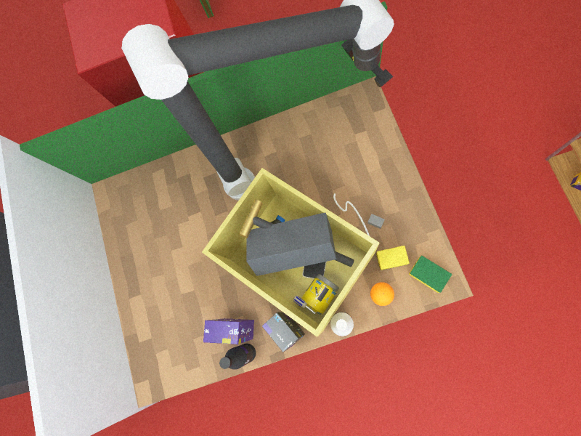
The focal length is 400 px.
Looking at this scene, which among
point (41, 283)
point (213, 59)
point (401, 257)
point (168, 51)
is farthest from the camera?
point (401, 257)

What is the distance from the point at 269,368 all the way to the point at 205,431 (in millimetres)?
468

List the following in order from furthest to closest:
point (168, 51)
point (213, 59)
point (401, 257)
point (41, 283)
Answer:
point (401, 257) → point (41, 283) → point (213, 59) → point (168, 51)

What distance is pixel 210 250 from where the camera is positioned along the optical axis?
1.153 meters

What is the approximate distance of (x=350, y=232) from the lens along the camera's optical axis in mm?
1136

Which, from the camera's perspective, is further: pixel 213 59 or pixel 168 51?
pixel 213 59

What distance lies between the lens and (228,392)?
2123mm

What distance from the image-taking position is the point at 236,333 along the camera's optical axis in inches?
43.69

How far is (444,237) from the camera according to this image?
1261 millimetres

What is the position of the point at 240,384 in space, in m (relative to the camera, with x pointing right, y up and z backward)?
(-0.266, -0.891, -2.121)

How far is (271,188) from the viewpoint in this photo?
130.2cm

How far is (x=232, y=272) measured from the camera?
43.74 inches

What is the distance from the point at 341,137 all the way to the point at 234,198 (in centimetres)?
42.6

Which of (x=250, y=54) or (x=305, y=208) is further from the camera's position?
(x=305, y=208)

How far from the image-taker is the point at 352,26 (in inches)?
33.26

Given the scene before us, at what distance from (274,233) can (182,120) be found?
0.404 m

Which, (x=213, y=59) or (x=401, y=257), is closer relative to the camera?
(x=213, y=59)

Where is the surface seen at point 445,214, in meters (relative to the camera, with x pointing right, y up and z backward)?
(0.843, 0.018, -2.158)

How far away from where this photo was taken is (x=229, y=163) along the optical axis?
45.24 inches

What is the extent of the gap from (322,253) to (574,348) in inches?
64.60

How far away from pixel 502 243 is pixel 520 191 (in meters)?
0.306

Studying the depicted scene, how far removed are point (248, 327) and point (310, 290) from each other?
0.222 m

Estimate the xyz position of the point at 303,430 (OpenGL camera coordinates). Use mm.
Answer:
(69, -1085, -2028)
